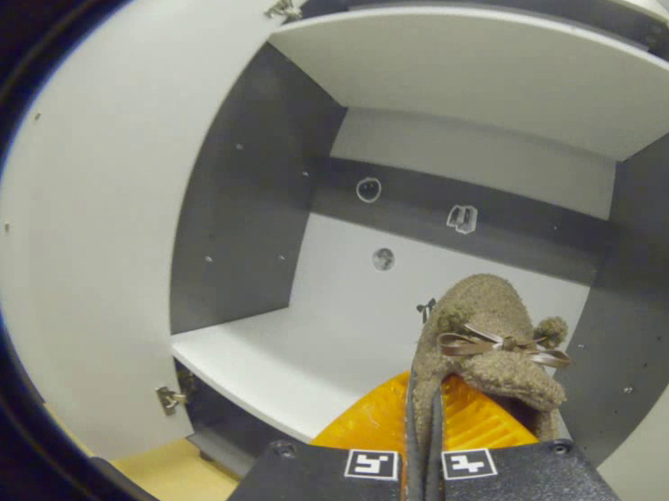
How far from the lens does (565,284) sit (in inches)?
12.24

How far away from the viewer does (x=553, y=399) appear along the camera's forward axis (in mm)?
81

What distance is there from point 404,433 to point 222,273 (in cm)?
34.6

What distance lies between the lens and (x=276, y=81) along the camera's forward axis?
0.326 meters

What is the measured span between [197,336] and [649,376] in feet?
1.585

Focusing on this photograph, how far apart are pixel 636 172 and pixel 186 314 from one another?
2.003ft

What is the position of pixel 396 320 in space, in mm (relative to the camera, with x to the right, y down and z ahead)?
(96, 128, 441)

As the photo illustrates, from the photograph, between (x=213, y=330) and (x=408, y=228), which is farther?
(x=408, y=228)

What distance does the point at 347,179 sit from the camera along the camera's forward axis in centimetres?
48.7

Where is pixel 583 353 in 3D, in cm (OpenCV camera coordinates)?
(30.5, 15.4, 24.3)

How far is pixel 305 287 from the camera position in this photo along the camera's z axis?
0.527 m

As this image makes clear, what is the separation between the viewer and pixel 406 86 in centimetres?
34.2

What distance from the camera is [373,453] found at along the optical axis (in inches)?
2.43

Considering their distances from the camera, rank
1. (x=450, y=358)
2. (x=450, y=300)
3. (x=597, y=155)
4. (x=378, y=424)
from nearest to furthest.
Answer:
(x=378, y=424) < (x=450, y=358) < (x=450, y=300) < (x=597, y=155)

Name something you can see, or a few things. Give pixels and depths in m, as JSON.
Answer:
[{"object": "shoe cabinet", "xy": [238, 197], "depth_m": 0.362}]

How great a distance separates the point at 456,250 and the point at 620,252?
0.239 m

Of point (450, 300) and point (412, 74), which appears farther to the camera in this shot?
point (412, 74)

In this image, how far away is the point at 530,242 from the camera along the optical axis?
0.340m
